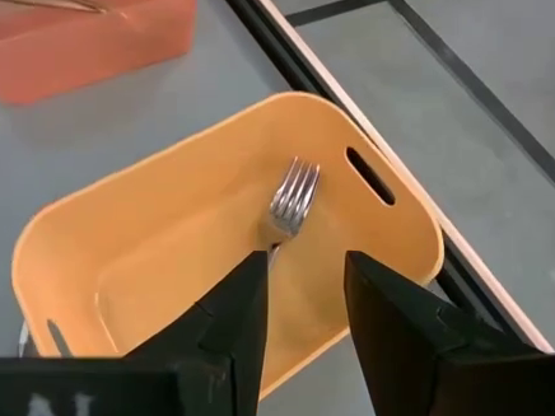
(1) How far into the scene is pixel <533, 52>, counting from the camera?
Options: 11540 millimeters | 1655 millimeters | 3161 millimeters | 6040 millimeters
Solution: 1655 millimeters
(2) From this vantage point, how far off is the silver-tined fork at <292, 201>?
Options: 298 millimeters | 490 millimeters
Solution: 298 millimeters
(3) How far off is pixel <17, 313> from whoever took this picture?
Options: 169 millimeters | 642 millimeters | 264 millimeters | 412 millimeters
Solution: 264 millimeters
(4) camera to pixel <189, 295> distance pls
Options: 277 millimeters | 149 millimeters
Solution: 277 millimeters
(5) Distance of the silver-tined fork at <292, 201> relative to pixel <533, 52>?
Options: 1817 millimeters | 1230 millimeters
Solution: 1817 millimeters
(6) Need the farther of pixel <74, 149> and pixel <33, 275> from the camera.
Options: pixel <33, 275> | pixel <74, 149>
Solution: pixel <74, 149>
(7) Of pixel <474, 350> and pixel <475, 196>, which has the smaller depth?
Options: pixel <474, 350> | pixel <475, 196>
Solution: pixel <474, 350>
